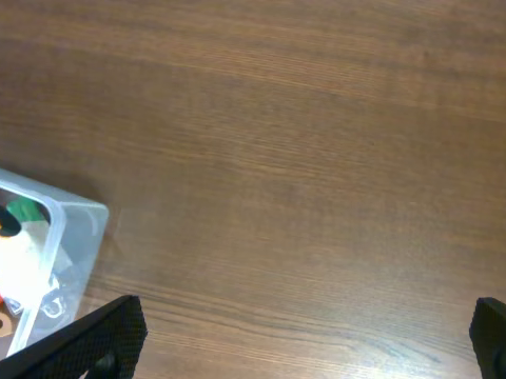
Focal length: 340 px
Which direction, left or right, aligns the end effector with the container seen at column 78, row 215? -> left
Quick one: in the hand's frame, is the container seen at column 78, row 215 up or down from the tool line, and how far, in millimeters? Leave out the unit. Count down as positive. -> 79
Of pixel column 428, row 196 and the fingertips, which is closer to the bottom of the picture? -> the fingertips
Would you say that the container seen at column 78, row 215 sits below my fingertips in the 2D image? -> no
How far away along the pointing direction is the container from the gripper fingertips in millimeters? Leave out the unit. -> 197
